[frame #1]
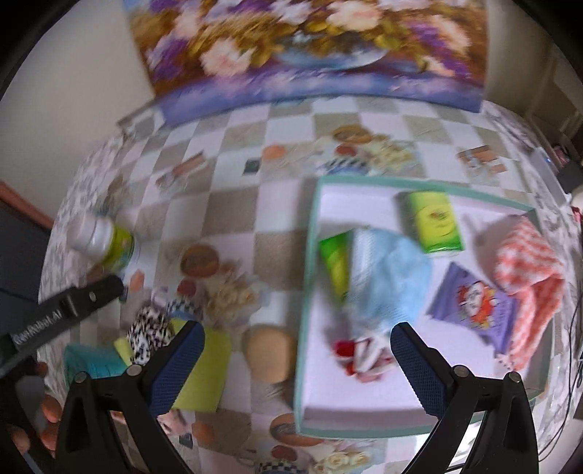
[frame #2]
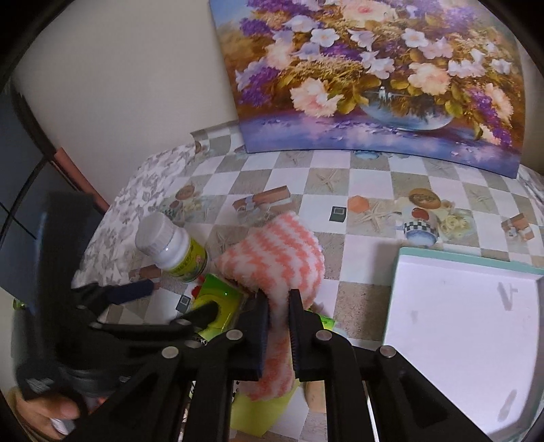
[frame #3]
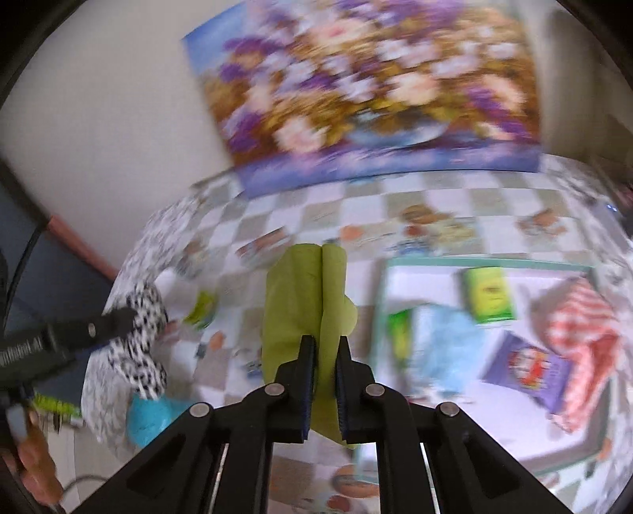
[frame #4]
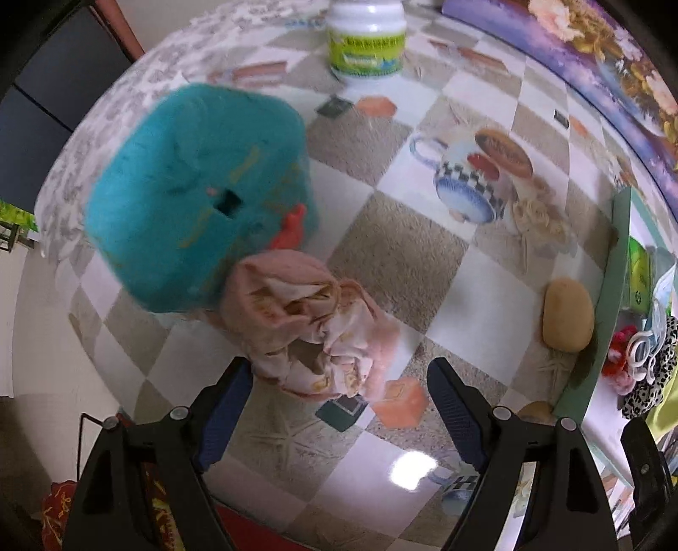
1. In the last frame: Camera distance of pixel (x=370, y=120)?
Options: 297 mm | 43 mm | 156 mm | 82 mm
156 mm
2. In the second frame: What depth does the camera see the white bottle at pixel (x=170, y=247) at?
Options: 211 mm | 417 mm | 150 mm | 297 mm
211 mm
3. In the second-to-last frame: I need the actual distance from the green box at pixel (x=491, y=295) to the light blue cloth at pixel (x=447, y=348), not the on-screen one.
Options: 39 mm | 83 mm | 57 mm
83 mm
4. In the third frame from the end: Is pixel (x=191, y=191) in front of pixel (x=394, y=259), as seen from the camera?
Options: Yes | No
No
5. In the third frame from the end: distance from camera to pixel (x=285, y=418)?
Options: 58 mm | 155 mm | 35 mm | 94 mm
155 mm
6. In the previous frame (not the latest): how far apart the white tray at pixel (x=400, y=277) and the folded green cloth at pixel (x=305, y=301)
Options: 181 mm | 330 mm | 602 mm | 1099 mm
181 mm
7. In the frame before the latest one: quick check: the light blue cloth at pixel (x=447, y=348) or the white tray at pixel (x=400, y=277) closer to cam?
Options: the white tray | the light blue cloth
the light blue cloth
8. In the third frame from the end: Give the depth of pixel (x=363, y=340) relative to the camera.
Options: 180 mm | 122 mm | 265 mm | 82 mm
180 mm
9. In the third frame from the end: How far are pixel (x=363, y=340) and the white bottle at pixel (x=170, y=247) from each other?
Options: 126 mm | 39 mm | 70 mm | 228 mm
228 mm
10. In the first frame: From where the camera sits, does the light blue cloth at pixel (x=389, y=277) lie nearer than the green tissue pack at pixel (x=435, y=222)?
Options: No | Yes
Yes
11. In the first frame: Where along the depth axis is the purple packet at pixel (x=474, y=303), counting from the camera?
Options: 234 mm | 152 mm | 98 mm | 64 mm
152 mm
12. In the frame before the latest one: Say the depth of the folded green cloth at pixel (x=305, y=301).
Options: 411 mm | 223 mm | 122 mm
122 mm
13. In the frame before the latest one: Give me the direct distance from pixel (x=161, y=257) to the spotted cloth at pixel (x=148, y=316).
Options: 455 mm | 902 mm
455 mm
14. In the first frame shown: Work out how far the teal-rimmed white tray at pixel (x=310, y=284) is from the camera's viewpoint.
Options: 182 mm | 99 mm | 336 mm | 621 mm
182 mm
